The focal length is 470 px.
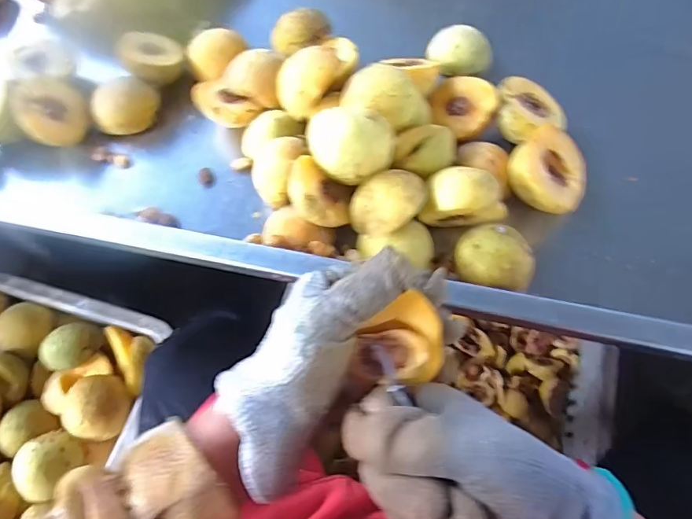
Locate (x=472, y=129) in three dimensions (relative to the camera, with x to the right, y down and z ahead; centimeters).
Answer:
(11.9, -12.2, 44.2)

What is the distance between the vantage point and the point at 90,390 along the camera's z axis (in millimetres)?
495

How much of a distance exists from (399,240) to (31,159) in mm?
421

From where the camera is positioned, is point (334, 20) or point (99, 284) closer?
point (334, 20)

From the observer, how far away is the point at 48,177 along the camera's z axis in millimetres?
501

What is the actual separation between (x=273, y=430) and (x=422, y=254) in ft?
0.709

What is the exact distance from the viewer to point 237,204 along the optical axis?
0.460 meters

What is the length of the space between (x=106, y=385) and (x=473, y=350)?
41.3 centimetres

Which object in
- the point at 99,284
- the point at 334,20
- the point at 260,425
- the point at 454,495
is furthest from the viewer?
the point at 99,284

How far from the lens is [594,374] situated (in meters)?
0.497

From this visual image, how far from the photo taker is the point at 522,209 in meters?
0.435

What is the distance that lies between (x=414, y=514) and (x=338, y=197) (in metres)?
0.263

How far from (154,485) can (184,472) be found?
0.014m

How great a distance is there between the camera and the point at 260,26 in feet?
1.833

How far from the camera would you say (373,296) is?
23.8cm

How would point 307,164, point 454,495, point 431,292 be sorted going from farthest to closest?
point 307,164 → point 431,292 → point 454,495

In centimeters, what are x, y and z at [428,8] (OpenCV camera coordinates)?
(9.9, -29.6, 56.4)

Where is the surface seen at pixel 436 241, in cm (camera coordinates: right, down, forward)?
(8.1, -1.5, 41.6)

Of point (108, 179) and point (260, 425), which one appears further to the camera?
point (108, 179)

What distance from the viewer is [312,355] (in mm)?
238

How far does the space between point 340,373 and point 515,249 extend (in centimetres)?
21.1

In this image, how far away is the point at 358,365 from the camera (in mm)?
262

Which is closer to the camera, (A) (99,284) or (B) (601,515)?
(B) (601,515)
